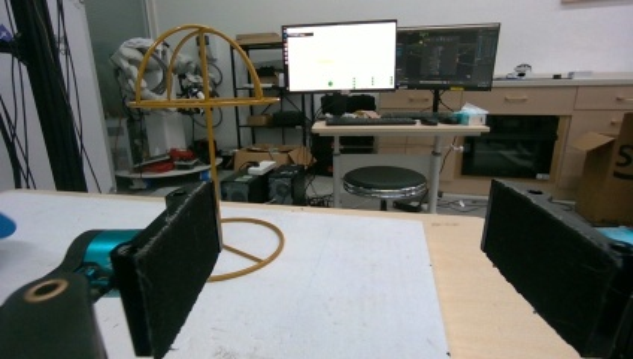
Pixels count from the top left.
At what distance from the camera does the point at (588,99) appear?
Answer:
Depth: 210 centimeters.
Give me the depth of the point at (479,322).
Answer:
I'd estimate 28 centimeters.
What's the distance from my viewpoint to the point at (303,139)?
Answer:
Close to 312 centimeters.
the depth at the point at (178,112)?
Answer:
The point at (178,112) sits about 292 centimeters away.
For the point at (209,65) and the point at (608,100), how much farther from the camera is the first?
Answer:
131 centimeters.
